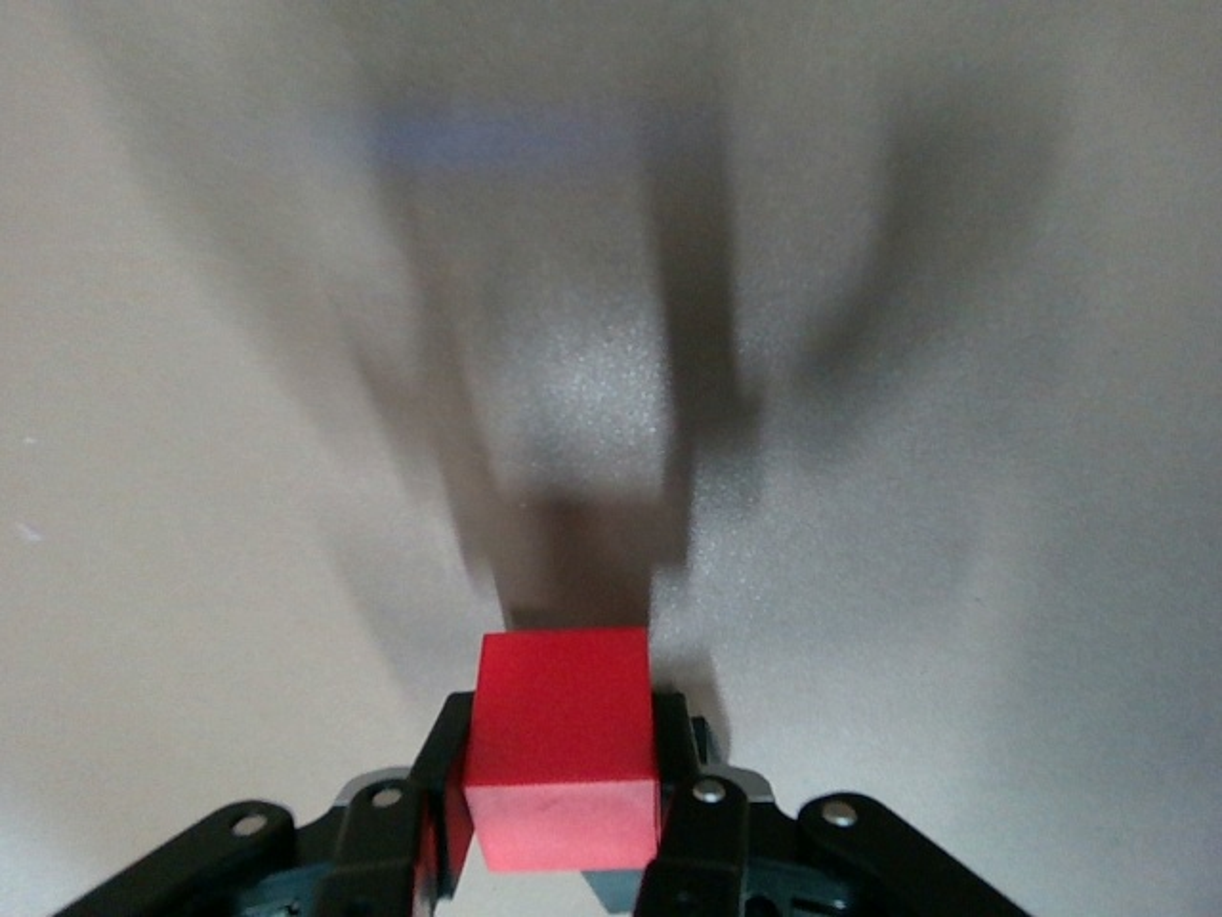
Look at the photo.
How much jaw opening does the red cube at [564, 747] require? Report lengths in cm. About 3.4 cm across.
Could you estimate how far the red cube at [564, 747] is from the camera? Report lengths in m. Looks like 0.136 m.
